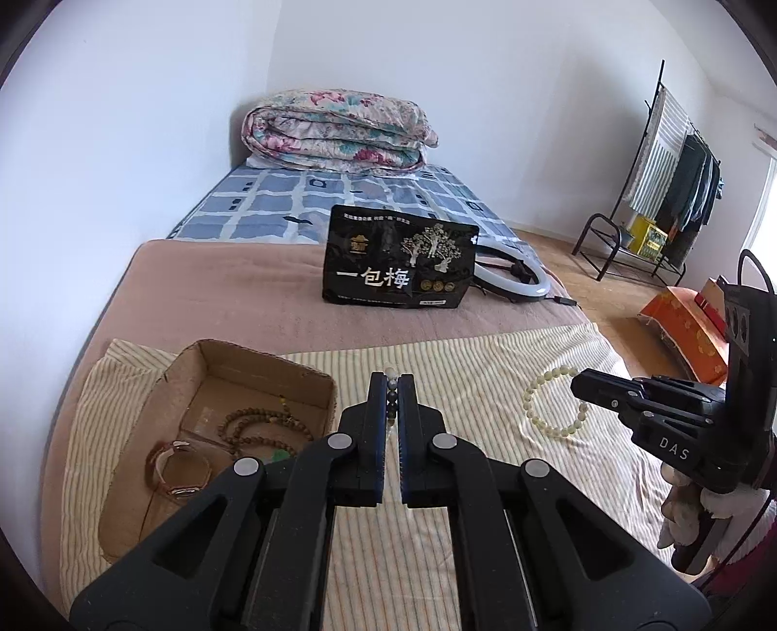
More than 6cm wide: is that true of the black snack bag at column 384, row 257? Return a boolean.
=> true
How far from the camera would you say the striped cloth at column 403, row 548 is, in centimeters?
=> 21.3
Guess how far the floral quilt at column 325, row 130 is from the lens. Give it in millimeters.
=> 938
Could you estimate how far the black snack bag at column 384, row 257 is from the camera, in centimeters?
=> 44.1
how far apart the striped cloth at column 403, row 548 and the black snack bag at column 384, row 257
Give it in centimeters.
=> 37.8
